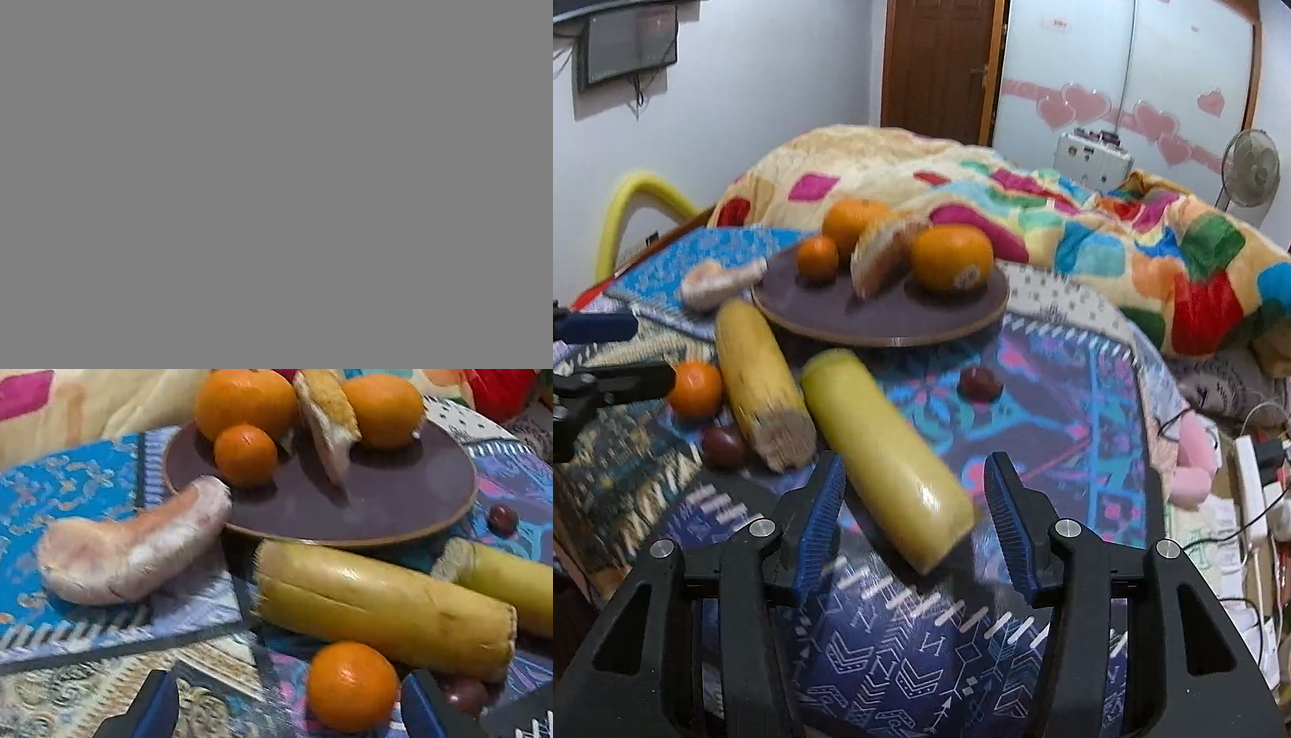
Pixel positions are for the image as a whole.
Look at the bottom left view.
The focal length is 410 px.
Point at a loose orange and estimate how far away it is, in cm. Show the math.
Location: (352, 686)
Opposite edges: (343, 732), (360, 644)
Apparent size = √((360 - 343)² + (732 - 644)²) = 90 px
True size ≈ 3.1 cm
Distance = focal length × true size / apparent size = 410 × 3.1 / 90 = 14.1 cm
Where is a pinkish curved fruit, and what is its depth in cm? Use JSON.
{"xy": [131, 558], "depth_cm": 16.4}
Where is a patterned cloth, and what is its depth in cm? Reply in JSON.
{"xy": [37, 515], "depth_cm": 22.6}
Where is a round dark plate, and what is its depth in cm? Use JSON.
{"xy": [395, 502], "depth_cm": 23.0}
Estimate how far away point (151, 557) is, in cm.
16.5
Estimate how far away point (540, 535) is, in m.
0.230
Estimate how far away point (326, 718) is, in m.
0.131
